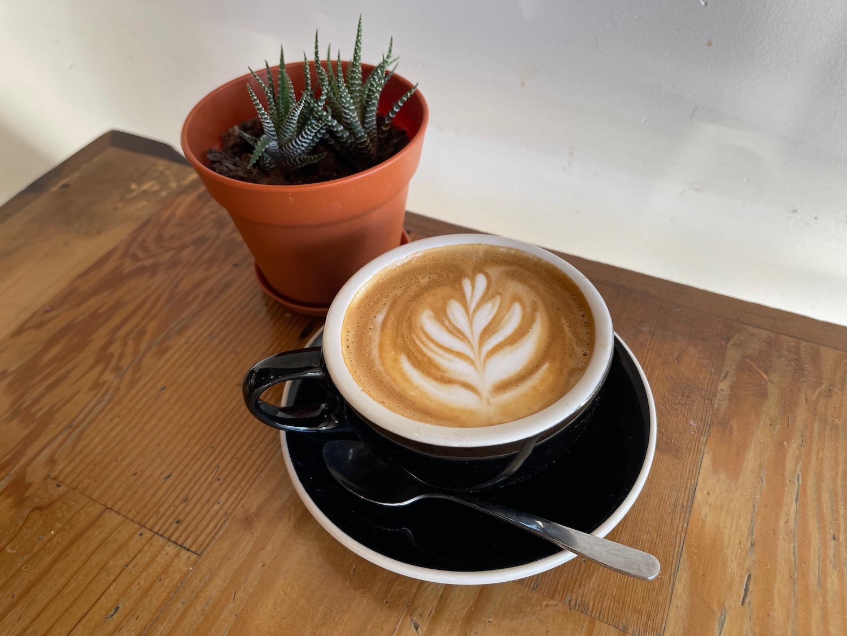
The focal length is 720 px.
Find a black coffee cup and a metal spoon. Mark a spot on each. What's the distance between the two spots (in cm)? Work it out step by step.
Black coffee cup: pixel (423, 437), depth ≈ 23.3 cm
Metal spoon: pixel (410, 491), depth ≈ 26.5 cm
Offset in the image plane ≈ 2.5 cm
Depth offset = 26.5 - 23.3 = 3.2 cm
Distance = √(offset in the image plane² + depth offset²) = √(2.5² + 3.2²) = 4.1 cm
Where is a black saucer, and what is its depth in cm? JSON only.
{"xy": [477, 533], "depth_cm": 25.5}
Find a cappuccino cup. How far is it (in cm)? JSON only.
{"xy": [453, 361], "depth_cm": 26.9}
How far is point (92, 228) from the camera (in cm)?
40.0
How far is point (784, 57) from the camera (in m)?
0.344
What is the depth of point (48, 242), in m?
0.390
